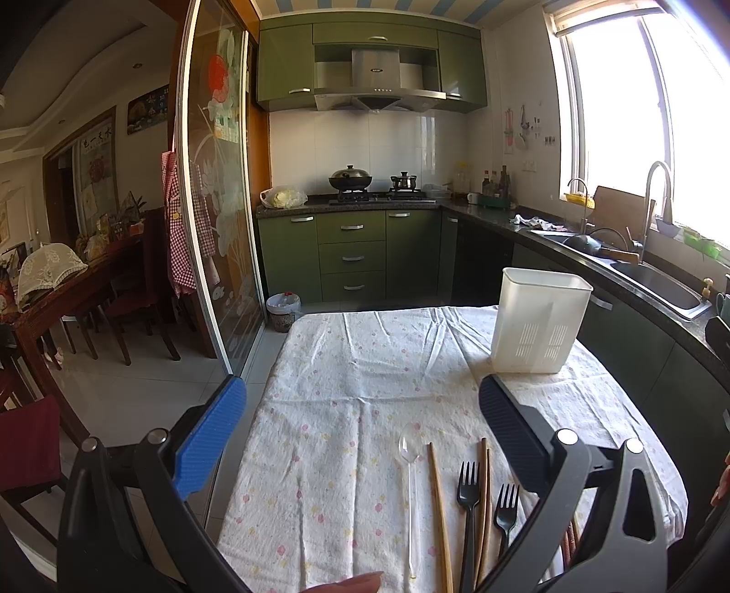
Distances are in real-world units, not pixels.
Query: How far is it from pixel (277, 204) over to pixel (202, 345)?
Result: 3.7 feet
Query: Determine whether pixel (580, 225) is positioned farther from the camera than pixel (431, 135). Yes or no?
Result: no
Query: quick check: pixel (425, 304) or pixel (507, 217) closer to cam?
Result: pixel (507, 217)
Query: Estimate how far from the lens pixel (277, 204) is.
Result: 5.9 feet
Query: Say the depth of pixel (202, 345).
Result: 5.7 feet
